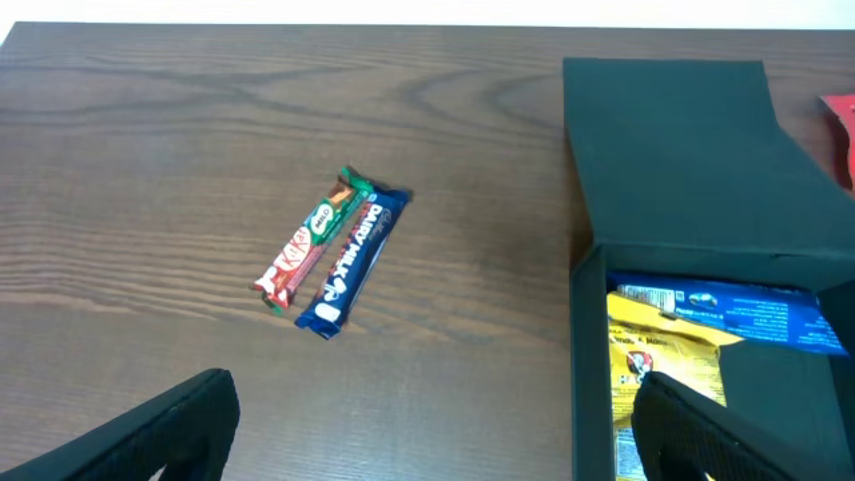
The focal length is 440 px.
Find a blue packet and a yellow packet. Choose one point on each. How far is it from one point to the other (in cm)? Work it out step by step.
Blue packet: at (770, 314), depth: about 31.2 cm
Yellow packet: at (665, 345), depth: about 30.9 cm
Difference in the image plane: about 8.1 cm
Depth difference = 31.2 - 30.9 = 0.3 cm
Total distance = sqrt(difference in the image plane^2 + depth difference^2) = sqrt(8.1^2 + 0.3^2) = 8.1 cm
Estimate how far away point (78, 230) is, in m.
0.43
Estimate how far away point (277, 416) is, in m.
0.35
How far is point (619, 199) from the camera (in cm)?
33.2
